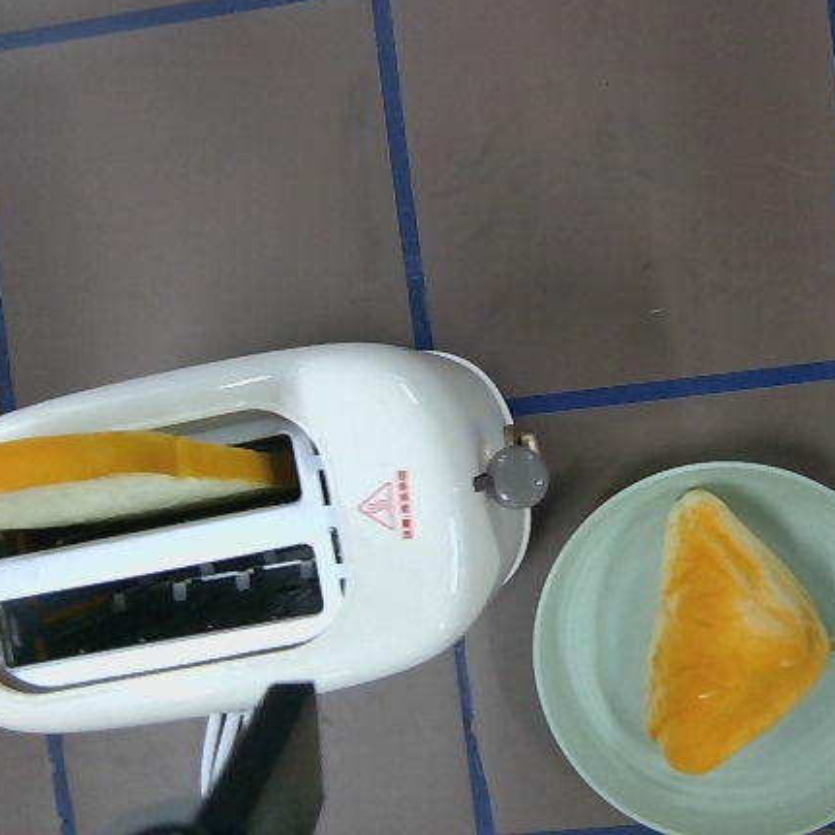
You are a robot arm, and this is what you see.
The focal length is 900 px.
1. If I nudge the toaster closer to the grey round knob, which way does it travel in the photo, left or right?
right
2. Starting above the grey round knob, does the gripper need to move left in the image to reach the toaster?
yes
3. If this photo were flipped upside down, would the grey round knob appear below the toaster?
yes
